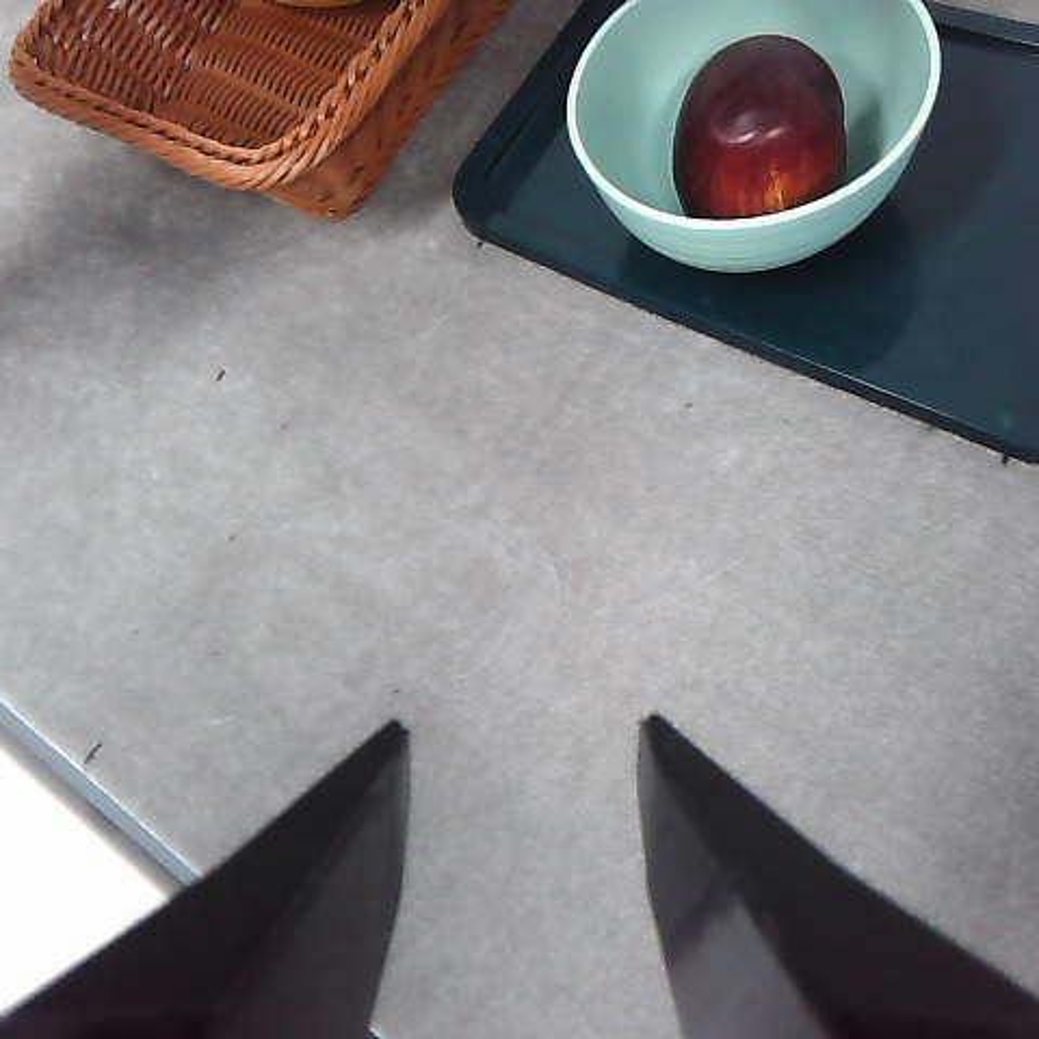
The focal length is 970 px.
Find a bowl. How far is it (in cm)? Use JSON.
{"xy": [879, 44], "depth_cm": 33.8}
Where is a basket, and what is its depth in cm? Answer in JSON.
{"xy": [273, 98], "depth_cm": 45.9}
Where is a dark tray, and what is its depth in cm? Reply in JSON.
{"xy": [1009, 301], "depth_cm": 32.8}
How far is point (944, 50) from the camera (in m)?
0.38
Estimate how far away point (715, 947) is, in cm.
8.8
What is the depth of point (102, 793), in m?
0.35
